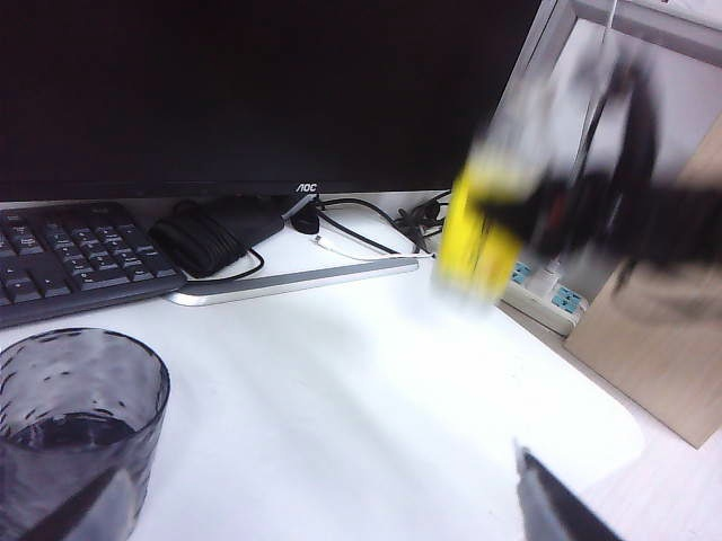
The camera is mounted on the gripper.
What's the range from the camera to the keyboard at (68, 254)? Give it in cm. Tell me briefly.
Around 40.8 centimetres.
what depth is the spot at pixel (359, 95) at
Give it in cm. Answer in a sentence.
That's 48.5 centimetres.
In three-dimensional space, how far apart are the power strip at (547, 298) and the spot at pixel (309, 339)? Give it in cm. Tell me briefly.
Estimated: 43.4 centimetres.
Camera-to-bottle at (484, 231) range? Give it in cm. Tell me briefly.
35.5 centimetres, roughly.
How far off is the spot at pixel (644, 455) from whoever took this picture? Give it in cm. Answer in a sentence.
Its depth is about 48.2 centimetres.
How much farther off is the power strip at (547, 298) than the wooden box at (666, 339)? Give it in cm. Tell me briefly.
About 14.1 centimetres further away.
